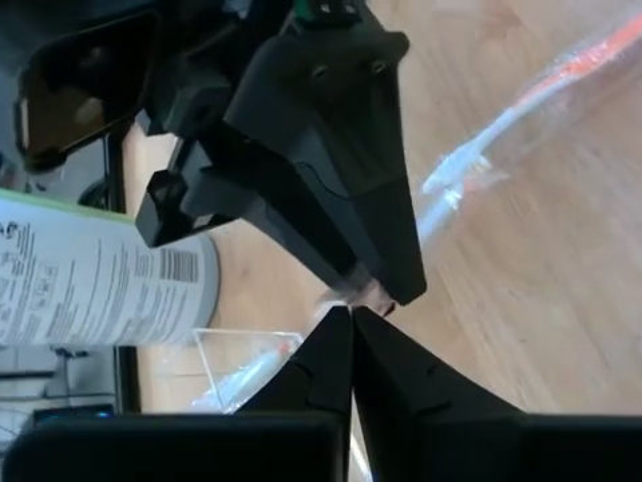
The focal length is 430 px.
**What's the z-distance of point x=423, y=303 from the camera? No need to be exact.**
22 cm

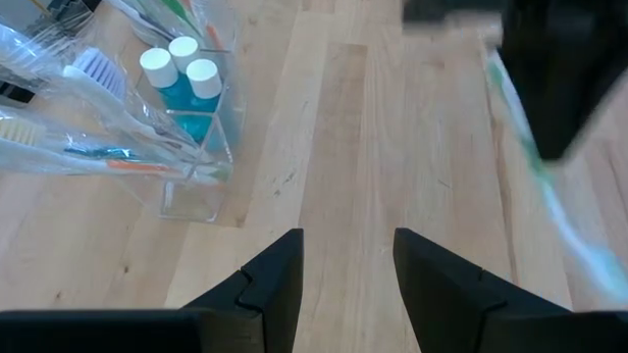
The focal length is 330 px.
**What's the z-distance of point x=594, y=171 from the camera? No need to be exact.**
33 cm

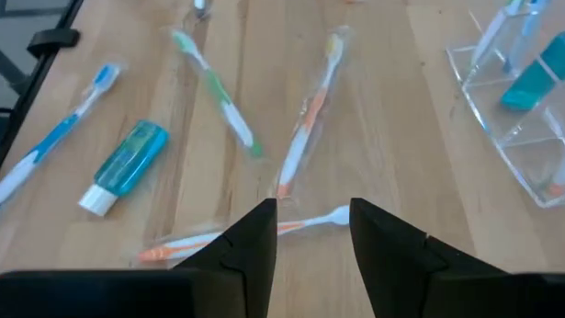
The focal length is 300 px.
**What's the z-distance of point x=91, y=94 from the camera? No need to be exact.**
31 cm

